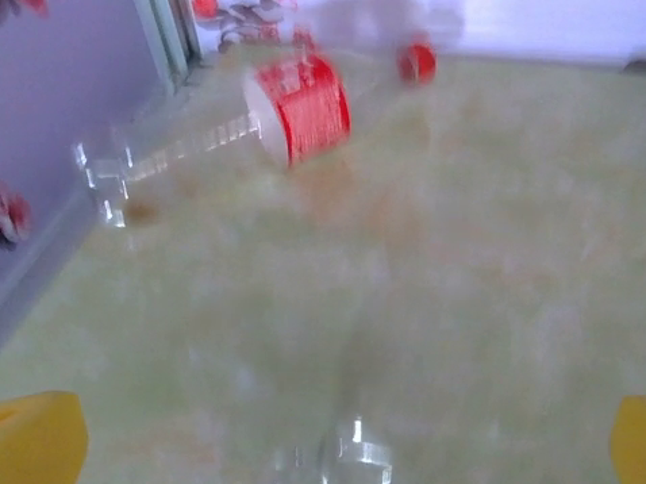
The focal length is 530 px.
How much jaw opening does the red label at (303, 87) require? In metres, please. Return JSON.
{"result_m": 0.044}
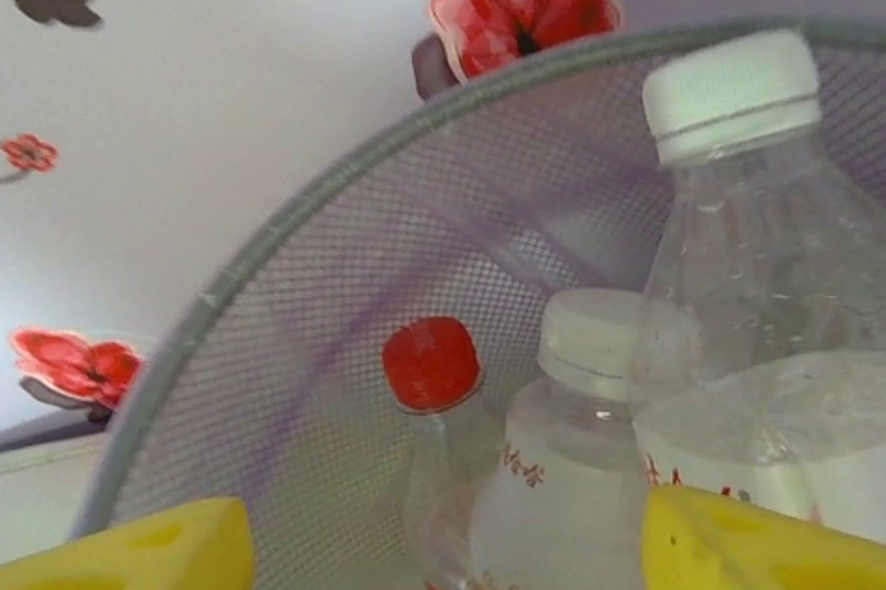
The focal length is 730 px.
How much jaw opening does the red cap at (429, 360) require? In metres, please. Return JSON.
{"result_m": 0.029}
